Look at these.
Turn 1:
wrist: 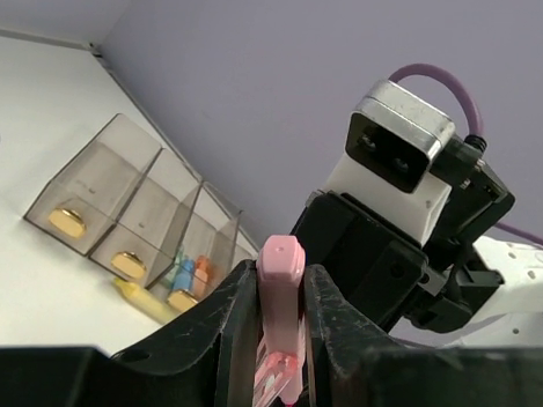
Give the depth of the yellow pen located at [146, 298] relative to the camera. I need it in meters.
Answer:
The yellow pen located at [146, 298] sits 0.538 m from the camera.
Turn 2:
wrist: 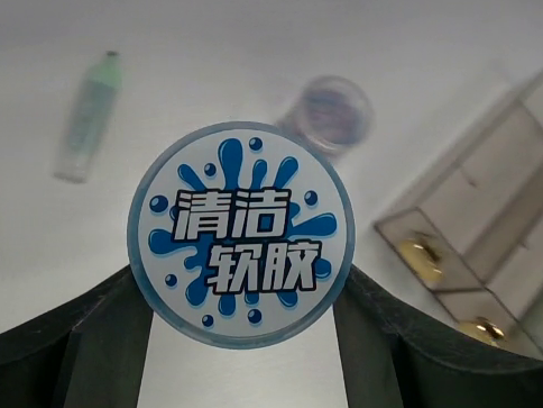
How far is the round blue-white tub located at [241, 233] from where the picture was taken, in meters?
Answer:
Judging by eye, the round blue-white tub located at [241, 233] is 0.114 m from the camera.
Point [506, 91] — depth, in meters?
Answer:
In this image, the depth of point [506, 91] is roughly 0.454 m.
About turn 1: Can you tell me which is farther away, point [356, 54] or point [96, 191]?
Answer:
Checking point [356, 54] against point [96, 191], the farther from the camera turns out to be point [356, 54].
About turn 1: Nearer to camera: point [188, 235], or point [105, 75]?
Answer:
Out of point [188, 235] and point [105, 75], closest to the camera is point [188, 235].
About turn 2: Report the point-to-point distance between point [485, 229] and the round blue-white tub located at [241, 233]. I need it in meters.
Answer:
In the real scene, point [485, 229] and the round blue-white tub located at [241, 233] are separated by 0.356 m, point to point.
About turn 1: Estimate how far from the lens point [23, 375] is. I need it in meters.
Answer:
From the lens, point [23, 375] is about 0.034 m away.
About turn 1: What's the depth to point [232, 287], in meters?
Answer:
The camera sees point [232, 287] at a depth of 0.116 m.
